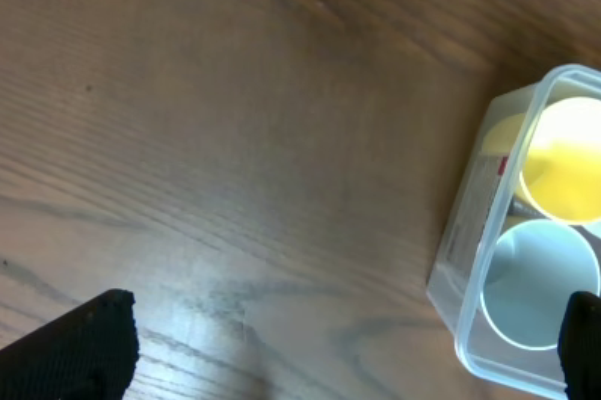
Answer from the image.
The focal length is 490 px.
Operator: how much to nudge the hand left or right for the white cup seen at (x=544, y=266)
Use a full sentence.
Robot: To line the gripper up with the white cup seen at (x=544, y=266), it needs to move 5.1 inches to the right.
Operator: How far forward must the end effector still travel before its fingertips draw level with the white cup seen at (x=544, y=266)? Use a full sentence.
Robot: The approach-axis offset between the TCP and the white cup seen at (x=544, y=266) is 7.0 inches.
